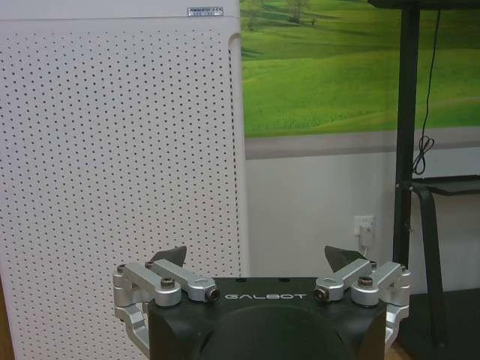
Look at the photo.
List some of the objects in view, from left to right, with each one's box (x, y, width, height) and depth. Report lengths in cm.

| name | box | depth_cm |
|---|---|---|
| white perforated panel | [0, 18, 245, 342] | 61.3 |
| green landscape picture | [241, 0, 239, 137] | 112.1 |
| white wall socket | [354, 215, 21, 21] | 122.0 |
| white power plug | [354, 215, 21, 41] | 120.9 |
| black metal stand | [369, 0, 111, 360] | 94.7 |
| black cable | [412, 10, 29, 166] | 115.2 |

